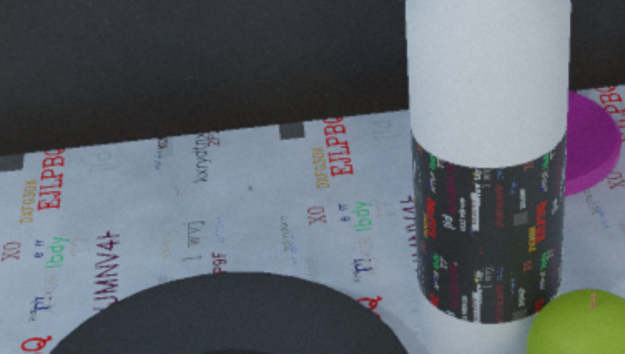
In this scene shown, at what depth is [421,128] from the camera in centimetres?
77.0

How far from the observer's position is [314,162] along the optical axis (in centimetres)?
103.5

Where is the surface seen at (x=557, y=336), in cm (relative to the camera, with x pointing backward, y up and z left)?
(-78.5, -8.9, -13.7)

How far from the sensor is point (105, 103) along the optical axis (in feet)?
3.631

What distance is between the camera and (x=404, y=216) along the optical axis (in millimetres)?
976

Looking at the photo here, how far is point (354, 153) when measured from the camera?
104.0 cm

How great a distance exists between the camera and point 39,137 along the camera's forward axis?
3.675 ft

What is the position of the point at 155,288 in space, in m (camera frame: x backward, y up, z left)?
(-0.900, -0.071, 0.100)

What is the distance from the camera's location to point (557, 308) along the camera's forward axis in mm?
798

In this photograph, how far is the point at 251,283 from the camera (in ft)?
2.952

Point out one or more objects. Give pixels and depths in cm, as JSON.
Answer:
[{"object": "bottle", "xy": [487, 125], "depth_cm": 74.0}]
